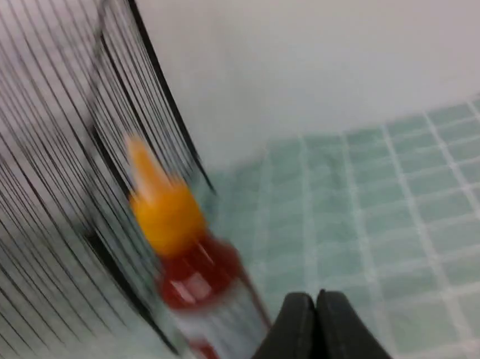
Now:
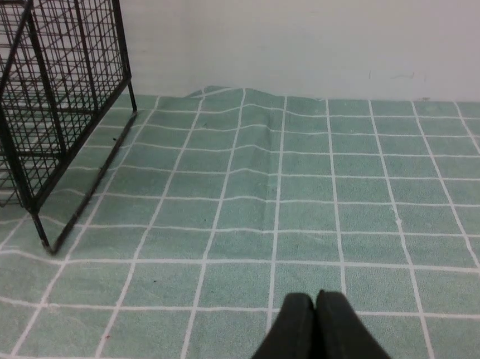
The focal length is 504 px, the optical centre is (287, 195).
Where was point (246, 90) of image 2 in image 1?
[303, 138]
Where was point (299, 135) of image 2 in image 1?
[364, 168]
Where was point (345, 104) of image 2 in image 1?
[402, 124]
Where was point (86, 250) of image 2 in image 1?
hidden
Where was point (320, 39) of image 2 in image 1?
[360, 70]
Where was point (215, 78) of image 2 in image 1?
[271, 136]
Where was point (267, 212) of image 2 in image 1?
[356, 256]
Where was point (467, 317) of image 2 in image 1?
out of view
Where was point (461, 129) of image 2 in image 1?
out of view
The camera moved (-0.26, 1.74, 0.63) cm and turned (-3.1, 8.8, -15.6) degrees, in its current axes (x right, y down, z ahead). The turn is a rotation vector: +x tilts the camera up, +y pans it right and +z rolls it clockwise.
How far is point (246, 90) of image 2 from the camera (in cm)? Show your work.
In image 1: (303, 138)
Lens distortion: small
Without the rotation = (303, 138) rotated by (3.1, -8.8, 15.6) degrees = (245, 106)
Disparity in y = 106 - 90 = 16 px
Pixels from centre = 106 - 195 = -89 px
Depth = (focal length · move down - pixels from centre · move ahead) / disparity = (504 · 1.74 - (-89) · 0.63) / 16 = (876.96 - (-56.07)) / 16 = 933.03 / 16 = 58.3 cm
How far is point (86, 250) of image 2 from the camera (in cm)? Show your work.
In image 1: hidden, so can't triangulate
Depth by eye ≈ 35.8 cm
